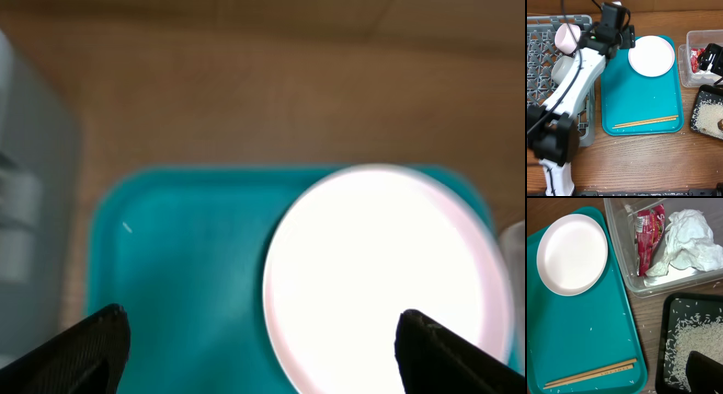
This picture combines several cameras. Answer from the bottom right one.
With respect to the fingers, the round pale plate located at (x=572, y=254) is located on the left.
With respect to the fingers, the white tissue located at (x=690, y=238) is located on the right.
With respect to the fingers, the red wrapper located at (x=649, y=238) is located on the right.
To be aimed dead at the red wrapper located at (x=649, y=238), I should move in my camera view up.
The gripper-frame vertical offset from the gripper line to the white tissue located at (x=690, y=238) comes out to 0.037 metres up.
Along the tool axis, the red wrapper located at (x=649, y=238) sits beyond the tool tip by 0.272 metres.
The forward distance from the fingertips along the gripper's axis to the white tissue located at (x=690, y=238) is 0.225 metres.
